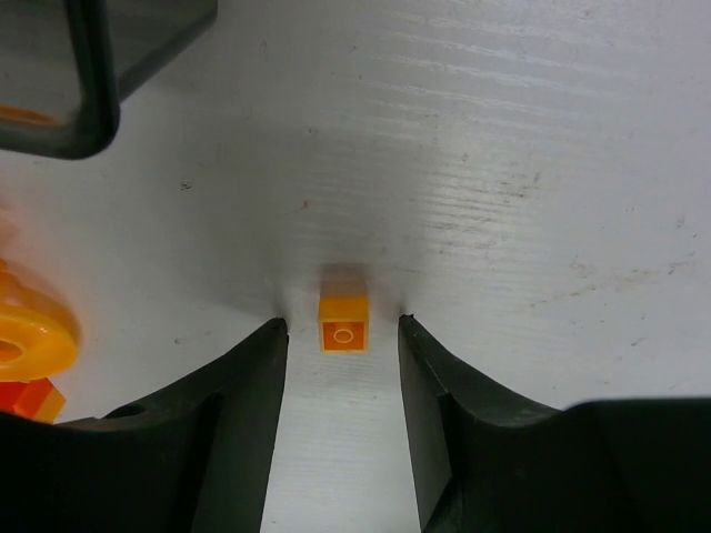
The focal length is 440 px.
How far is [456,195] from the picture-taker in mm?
125

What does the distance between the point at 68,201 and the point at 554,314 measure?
159 millimetres

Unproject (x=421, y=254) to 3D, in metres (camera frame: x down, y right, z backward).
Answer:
(-0.005, 0.020, -0.137)

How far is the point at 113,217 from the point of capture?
12.5 centimetres

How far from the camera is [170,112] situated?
0.108 metres

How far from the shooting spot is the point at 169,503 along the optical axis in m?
0.062

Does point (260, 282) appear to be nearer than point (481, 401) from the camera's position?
No

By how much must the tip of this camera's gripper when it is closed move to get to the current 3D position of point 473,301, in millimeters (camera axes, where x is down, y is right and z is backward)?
(-8, 45, -1)

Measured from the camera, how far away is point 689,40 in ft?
0.335

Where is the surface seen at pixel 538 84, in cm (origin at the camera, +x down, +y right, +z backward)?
(-4.5, 4.4, -10.7)

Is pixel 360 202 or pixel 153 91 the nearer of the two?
pixel 153 91

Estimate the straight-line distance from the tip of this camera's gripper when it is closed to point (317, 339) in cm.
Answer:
1.5

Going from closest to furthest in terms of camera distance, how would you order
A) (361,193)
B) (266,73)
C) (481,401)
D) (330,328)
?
(481,401) < (266,73) < (361,193) < (330,328)

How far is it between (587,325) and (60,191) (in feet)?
0.577

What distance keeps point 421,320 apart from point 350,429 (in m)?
0.071

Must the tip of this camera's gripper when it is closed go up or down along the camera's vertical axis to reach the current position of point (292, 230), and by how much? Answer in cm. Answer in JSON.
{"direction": "up", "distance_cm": 3.1}

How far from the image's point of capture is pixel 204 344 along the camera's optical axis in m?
0.159

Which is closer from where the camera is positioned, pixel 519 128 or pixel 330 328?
pixel 519 128

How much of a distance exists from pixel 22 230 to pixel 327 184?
91 mm

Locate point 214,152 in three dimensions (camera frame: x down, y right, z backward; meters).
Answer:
(-0.031, -0.037, -0.115)

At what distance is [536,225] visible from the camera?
0.434 ft

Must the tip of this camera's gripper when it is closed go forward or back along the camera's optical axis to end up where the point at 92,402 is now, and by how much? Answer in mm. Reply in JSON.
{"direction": "forward", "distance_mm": 28}

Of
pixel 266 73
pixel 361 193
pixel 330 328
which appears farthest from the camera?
pixel 330 328

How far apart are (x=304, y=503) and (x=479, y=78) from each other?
0.226 m

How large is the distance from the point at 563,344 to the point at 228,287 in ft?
0.408

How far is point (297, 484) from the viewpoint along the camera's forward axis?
22.5cm

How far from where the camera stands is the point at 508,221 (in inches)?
5.16
